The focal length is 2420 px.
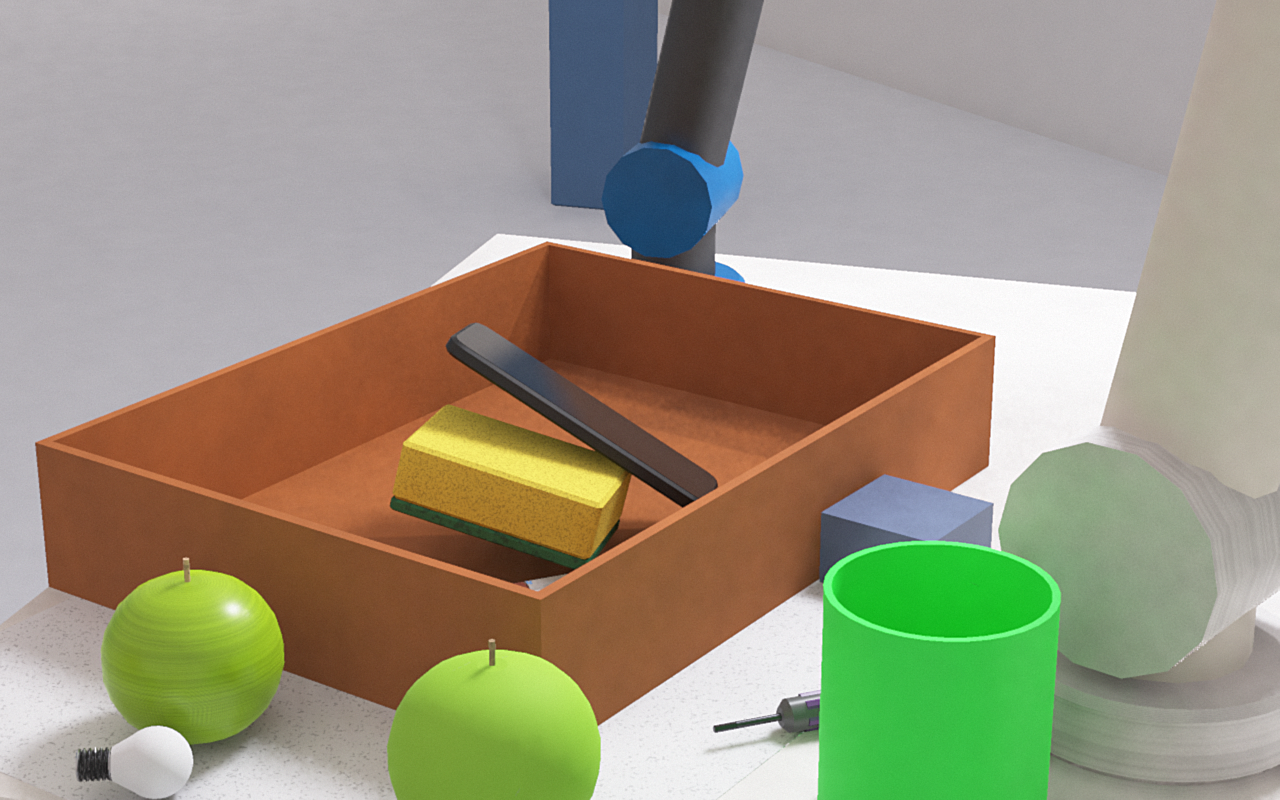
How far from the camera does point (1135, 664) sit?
0.98m

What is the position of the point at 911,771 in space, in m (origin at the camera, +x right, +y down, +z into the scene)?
(0.102, 0.140, 0.910)

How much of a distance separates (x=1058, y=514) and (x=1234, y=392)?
0.292 ft

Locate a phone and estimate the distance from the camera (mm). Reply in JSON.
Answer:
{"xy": [580, 414], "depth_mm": 1174}

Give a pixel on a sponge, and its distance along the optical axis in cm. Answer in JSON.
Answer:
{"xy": [510, 487], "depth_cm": 113.4}

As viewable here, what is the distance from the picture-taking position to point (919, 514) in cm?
115.7

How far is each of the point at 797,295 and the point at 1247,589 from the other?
43.0 cm

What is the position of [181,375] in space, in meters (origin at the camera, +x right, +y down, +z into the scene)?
(-0.623, -0.033, 3.281)

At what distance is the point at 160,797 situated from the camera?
97.2cm

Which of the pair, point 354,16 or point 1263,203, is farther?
point 354,16

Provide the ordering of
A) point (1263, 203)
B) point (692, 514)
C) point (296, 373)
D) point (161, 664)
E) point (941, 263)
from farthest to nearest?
point (941, 263), point (296, 373), point (692, 514), point (161, 664), point (1263, 203)

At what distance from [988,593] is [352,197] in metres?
3.23

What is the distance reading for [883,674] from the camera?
35.49 inches

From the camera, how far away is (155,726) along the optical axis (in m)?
0.98

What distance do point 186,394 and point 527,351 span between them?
284 mm

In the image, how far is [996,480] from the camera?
1.29m

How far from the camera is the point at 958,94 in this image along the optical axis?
184.47 inches

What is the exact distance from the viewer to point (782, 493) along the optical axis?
112.8 cm

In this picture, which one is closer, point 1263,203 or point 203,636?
point 1263,203
